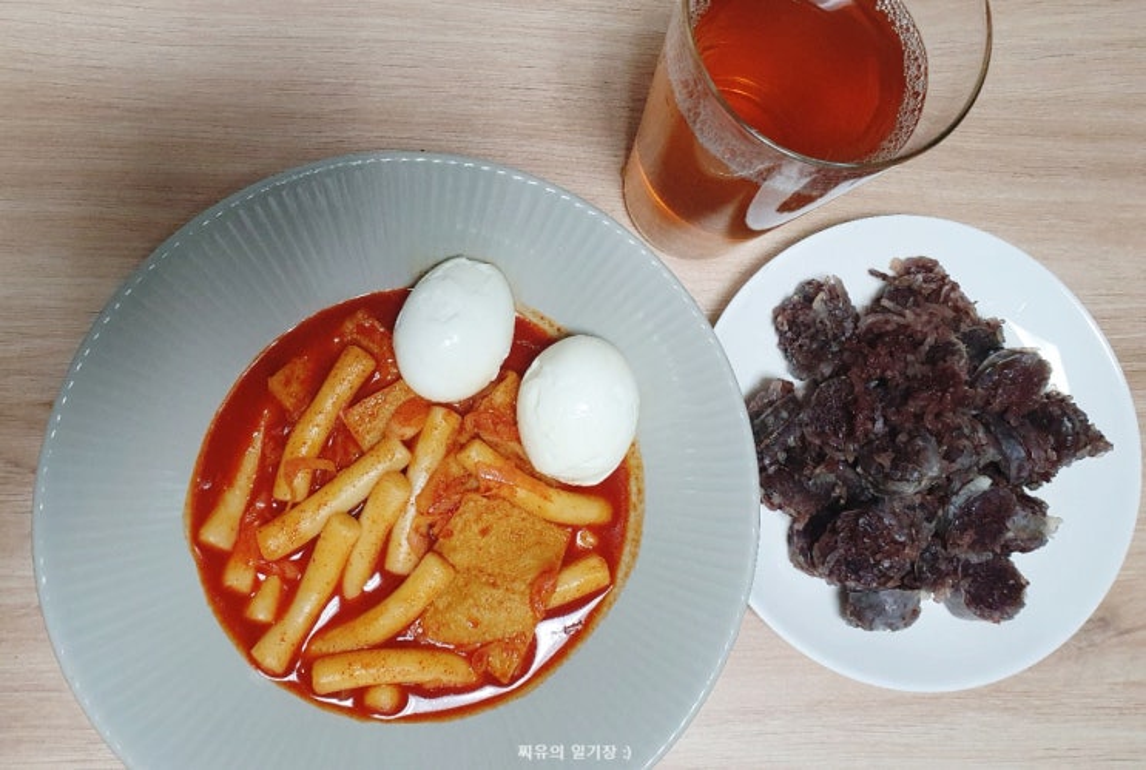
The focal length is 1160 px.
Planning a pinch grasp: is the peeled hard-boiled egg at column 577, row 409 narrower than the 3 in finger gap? Yes.
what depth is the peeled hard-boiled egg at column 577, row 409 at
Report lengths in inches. Depth: 15.8 in.
